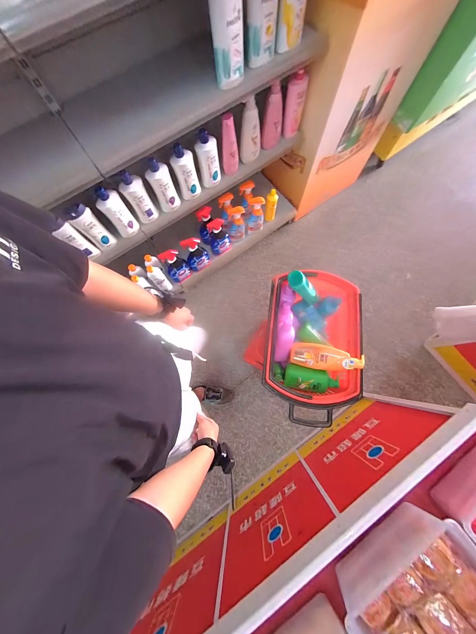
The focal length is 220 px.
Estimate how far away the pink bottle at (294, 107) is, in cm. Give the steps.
Edges: (301, 69), (288, 138)
Real size: about 32.4 cm
Apparent size = sqrt((301 - 288)^2 + (138 - 69)^2) = 70 px
Distance = focal length * real size / apparent size = 220 * 32.4 / 70 = 101.8 cm
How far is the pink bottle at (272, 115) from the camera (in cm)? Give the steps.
Edges: (274, 81), (270, 149)
Real size: about 30.9 cm
Apparent size = sqrt((274 - 270)^2 + (149 - 81)^2) = 68 px
Distance = focal length * real size / apparent size = 220 * 30.9 / 68 = 100.0 cm
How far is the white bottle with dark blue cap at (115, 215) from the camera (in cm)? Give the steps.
Edges: (96, 188), (135, 234)
Real size: about 23.7 cm
Apparent size = sqrt((135 - 96)^2 + (234 - 188)^2) = 60 px
Distance = focal length * real size / apparent size = 220 * 23.7 / 60 = 86.9 cm
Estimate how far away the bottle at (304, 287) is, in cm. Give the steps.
Edges: (290, 272), (315, 303)
Real size: about 16.7 cm
Apparent size = sqrt((315 - 290)^2 + (303 - 272)^2) = 40 px
Distance = focal length * real size / apparent size = 220 * 16.7 / 40 = 91.8 cm
